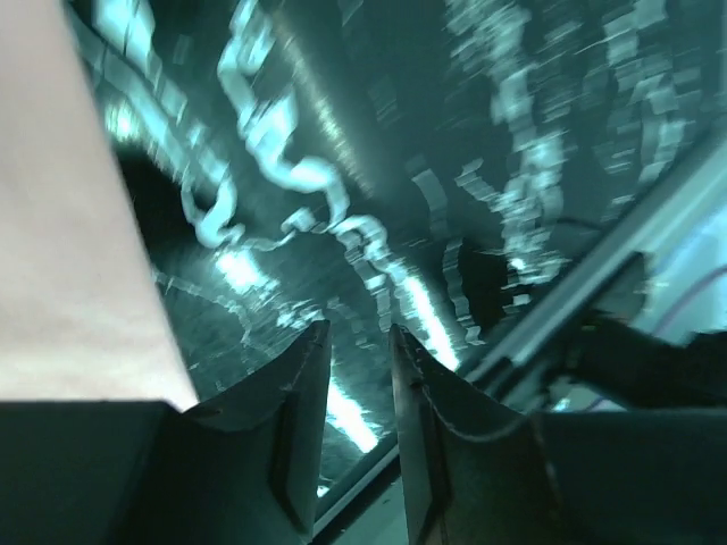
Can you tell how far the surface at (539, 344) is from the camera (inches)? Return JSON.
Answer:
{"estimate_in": 13.9}
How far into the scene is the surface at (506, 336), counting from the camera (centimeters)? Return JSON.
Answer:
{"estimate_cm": 33.6}
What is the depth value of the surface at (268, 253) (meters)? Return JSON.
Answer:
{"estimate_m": 0.208}
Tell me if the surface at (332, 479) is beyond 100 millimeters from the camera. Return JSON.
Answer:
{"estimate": true}
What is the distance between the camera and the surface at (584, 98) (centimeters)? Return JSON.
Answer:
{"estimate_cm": 30.0}
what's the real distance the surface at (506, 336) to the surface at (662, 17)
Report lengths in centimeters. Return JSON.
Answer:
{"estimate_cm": 26.0}
